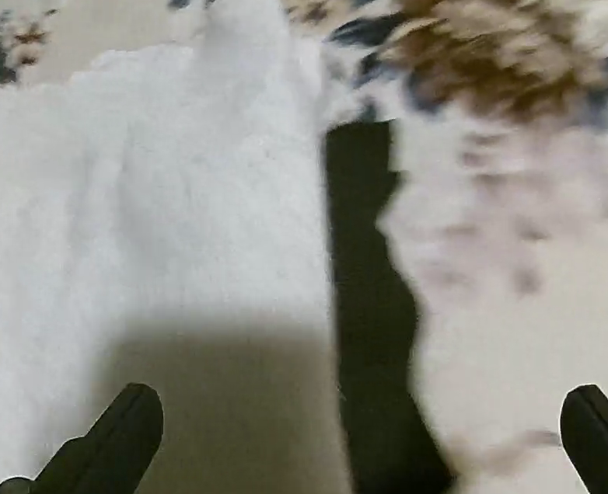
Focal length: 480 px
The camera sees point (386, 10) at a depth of 0.266 m.
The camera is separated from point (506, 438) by 0.205 m.
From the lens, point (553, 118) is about 0.230 m away.
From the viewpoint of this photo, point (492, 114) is 0.240 m away.
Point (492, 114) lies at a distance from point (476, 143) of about 0.020 m.
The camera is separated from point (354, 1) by 0.271 m.
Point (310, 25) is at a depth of 0.270 m.
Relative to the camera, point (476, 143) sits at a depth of 0.240 m.
